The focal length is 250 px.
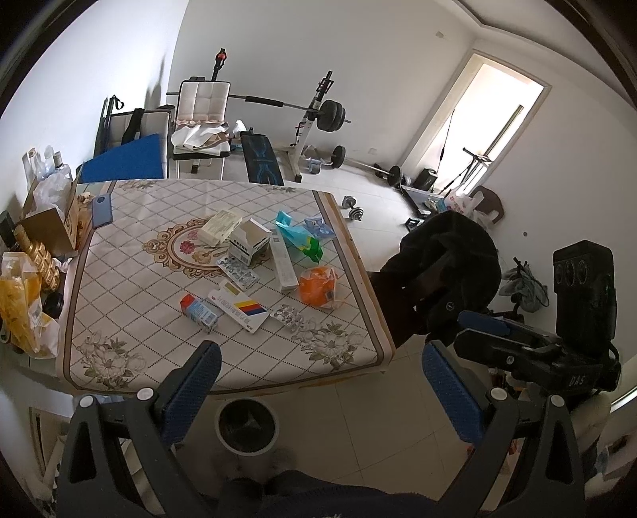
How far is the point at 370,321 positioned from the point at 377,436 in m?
0.930

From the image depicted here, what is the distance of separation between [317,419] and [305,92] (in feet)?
9.240

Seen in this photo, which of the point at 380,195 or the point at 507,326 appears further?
the point at 380,195

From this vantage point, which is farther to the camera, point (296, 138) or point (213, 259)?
point (296, 138)

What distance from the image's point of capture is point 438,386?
0.105m

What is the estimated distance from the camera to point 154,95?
1.313m

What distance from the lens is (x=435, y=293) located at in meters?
1.180

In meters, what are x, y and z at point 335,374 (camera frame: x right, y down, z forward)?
(0.035, 0.260, 0.575)

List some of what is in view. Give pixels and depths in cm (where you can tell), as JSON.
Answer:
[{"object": "yellow bag", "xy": [20, 306]}, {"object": "table", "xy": [120, 318], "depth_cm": 41.7}, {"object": "round bin", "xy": [247, 424], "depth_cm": 88.0}, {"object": "black garment", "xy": [442, 270], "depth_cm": 109.0}, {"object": "striped flat box", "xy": [242, 309], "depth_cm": 55.7}, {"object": "orange bag", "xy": [318, 282], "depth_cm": 64.8}]

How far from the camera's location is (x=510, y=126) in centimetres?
265.1

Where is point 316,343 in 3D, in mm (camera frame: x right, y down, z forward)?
(-13, 179, 586)

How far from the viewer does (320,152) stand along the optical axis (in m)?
2.794

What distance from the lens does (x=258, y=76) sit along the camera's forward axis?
5.890 feet

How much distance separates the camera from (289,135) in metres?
2.434

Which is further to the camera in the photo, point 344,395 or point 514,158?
point 514,158

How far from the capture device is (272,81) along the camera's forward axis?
1.880 m

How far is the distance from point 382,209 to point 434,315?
175.3 cm

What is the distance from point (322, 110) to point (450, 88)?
1.868 meters
